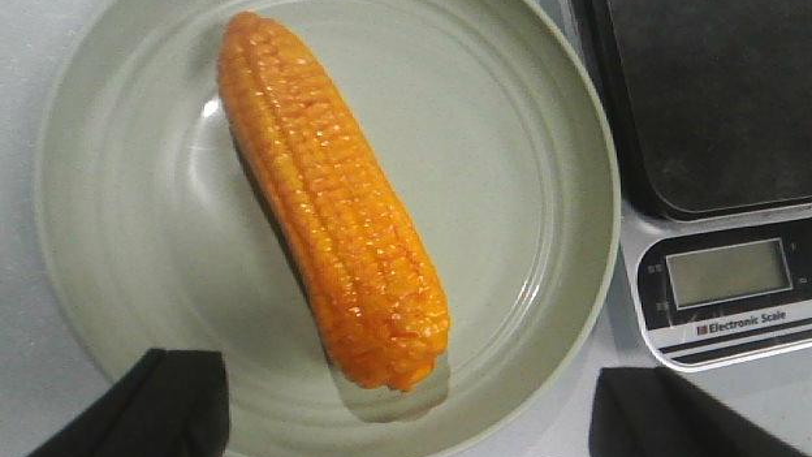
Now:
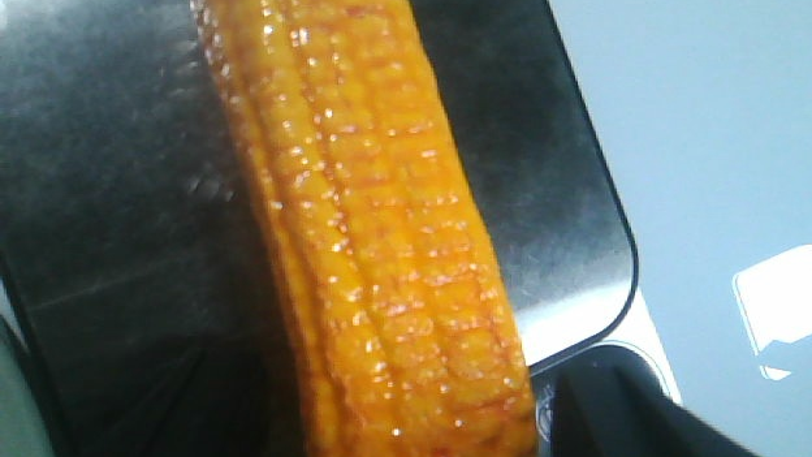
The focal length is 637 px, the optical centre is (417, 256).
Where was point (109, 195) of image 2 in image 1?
[662, 44]
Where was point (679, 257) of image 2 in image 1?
out of view
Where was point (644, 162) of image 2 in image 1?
out of view
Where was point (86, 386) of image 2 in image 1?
[646, 130]
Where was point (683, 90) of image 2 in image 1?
out of view
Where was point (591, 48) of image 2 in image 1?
out of view
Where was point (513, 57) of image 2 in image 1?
out of view
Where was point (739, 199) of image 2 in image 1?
out of view
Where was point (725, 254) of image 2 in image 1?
out of view
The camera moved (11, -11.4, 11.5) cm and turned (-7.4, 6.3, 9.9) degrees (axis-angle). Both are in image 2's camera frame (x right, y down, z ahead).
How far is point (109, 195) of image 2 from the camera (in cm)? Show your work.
Same point in image 1: (662, 44)
Lens distortion: small
Corrected for the turn = (662, 44) rotated by (7.4, -6.3, -9.9) degrees = (549, -78)
Disparity in x = 549 - 109 = 440 px
Pixels from centre = 549 - 417 = 132 px
Depth = (focal length · move right - pixels from centre · move ahead) / disparity = (637 · 11 - 132 · 11.5) / 440 = (7007 - 1518) / 440 = 5489 / 440 = 12.5 cm
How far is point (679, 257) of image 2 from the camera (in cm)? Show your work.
Same point in image 1: out of view, so can't triangulate
Estimated depth ≈ 21.8 cm
